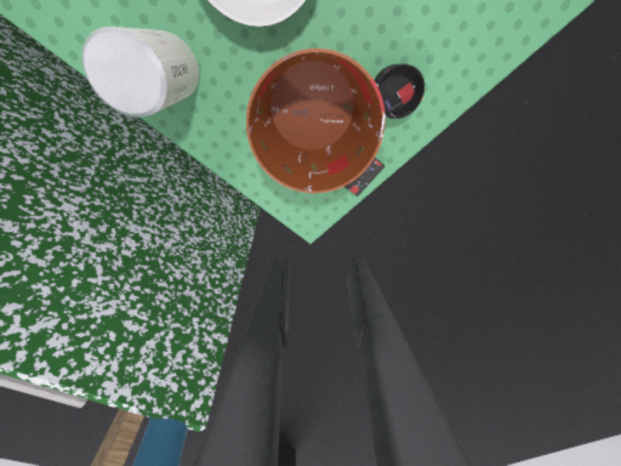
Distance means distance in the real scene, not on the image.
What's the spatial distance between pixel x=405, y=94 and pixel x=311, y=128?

5.2 inches

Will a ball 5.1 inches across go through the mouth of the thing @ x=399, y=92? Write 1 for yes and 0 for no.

0

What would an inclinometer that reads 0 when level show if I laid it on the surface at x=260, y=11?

57°

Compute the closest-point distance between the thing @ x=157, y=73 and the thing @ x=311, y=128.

3.1 inches

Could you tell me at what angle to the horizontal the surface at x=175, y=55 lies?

90°

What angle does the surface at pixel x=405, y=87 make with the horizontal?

0°

